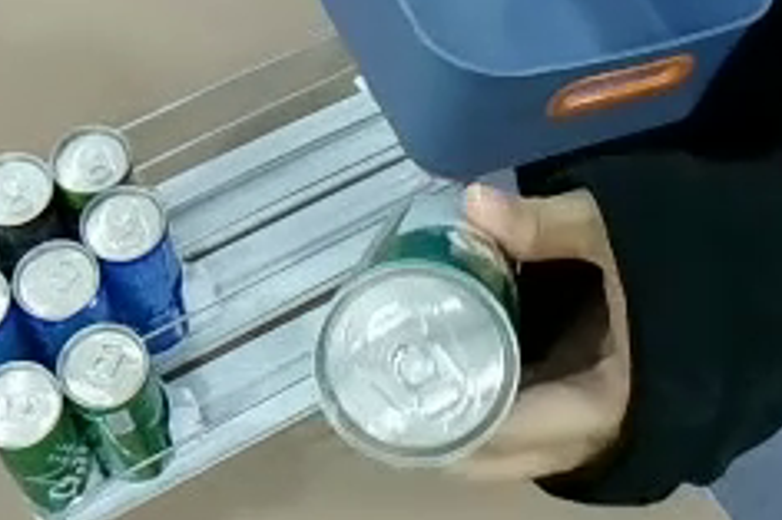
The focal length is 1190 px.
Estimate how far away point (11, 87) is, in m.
0.887
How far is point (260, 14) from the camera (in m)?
0.936
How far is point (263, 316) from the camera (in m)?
0.816
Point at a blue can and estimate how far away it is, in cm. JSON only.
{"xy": [124, 223], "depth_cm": 68.5}
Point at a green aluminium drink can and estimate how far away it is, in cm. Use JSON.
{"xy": [117, 399], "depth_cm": 63.9}
